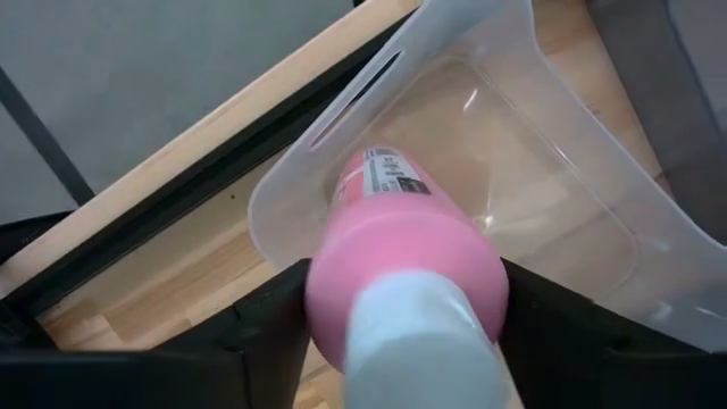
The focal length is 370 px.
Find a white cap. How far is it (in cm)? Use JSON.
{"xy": [423, 365], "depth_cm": 5.5}
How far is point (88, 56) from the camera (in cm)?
110.6
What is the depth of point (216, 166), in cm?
22.6
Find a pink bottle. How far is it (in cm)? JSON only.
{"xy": [407, 288], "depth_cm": 6.9}
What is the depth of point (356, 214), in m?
0.09
